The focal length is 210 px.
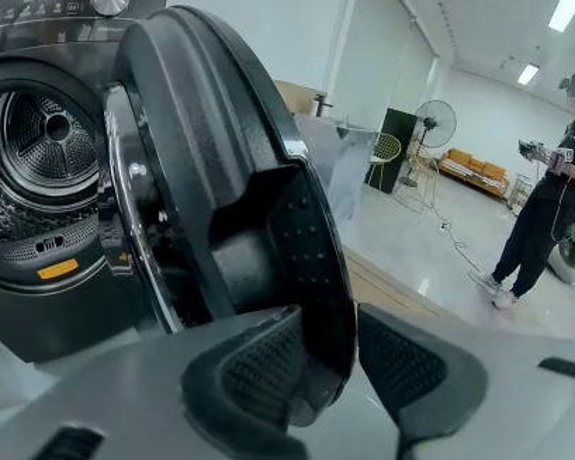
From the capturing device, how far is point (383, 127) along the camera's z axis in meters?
2.25

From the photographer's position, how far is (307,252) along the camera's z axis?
0.10 metres

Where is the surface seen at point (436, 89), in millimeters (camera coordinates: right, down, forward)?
(3313, -3212, 3449)

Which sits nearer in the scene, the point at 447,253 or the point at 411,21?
the point at 447,253

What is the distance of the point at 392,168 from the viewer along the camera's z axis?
233.4 cm

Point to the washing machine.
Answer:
(4, 28)

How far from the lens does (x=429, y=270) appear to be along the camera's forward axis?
4.551ft

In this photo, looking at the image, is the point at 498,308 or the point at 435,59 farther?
the point at 435,59

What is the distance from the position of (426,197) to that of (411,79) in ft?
6.94

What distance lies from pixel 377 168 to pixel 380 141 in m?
0.34

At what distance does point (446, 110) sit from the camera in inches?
91.68

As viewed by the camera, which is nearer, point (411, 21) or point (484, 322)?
point (484, 322)

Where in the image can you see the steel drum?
(31, 154)

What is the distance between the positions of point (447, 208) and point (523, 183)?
3.31 meters

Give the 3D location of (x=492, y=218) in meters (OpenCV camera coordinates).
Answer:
(3.257, -0.091, 2.452)

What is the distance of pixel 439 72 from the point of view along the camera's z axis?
3.17 metres

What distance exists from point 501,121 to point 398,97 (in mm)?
3011

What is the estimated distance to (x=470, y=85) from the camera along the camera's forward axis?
120.50 inches

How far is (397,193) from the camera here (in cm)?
261.0
